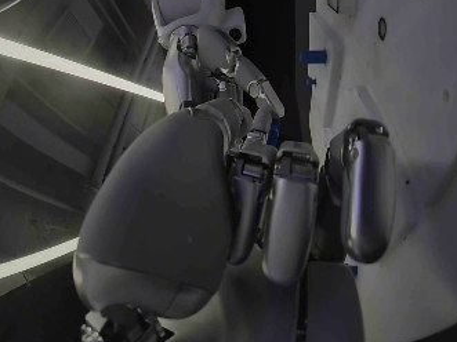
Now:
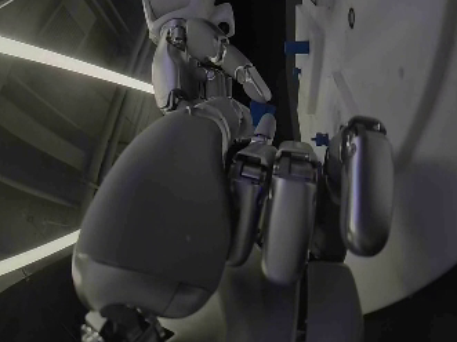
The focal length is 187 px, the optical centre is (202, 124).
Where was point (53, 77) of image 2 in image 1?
[59, 82]
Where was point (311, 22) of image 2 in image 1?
[328, 31]
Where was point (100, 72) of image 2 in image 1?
[105, 78]
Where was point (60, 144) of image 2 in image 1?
[64, 148]
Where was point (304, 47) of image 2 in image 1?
[320, 57]
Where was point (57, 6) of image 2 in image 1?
[64, 11]
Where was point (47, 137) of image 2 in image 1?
[52, 141]
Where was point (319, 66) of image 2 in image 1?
[338, 78]
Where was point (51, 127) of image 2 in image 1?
[56, 132]
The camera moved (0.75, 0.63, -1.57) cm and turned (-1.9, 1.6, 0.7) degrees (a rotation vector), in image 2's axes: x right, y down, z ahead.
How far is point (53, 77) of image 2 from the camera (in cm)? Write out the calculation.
Match in image 1: (59, 82)
Lens distortion: too large to triangulate
Depth by eye ≈ 186.5 cm
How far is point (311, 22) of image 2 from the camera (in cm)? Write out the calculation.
Match in image 1: (328, 31)
Lens distortion: too large to triangulate
Depth by eye ≈ 20.2 cm
